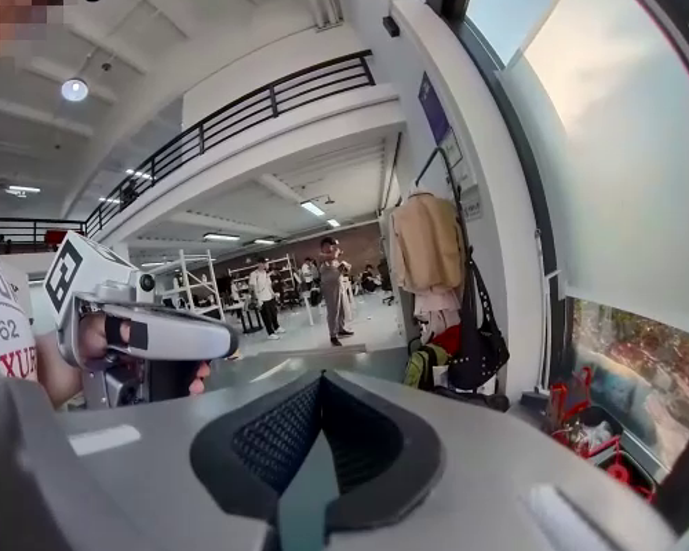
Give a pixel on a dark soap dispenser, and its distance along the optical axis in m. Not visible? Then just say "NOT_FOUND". NOT_FOUND
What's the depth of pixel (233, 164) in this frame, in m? 2.32 meters.
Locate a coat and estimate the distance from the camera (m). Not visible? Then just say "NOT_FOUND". (426, 240), 1.61 meters
